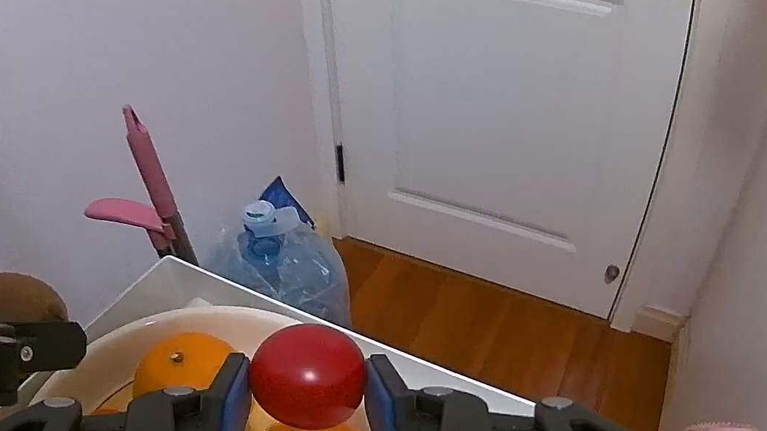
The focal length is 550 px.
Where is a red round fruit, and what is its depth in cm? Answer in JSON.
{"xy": [305, 370], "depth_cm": 12.8}
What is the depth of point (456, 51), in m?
1.06
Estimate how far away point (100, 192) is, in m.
0.87
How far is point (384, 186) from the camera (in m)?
1.40
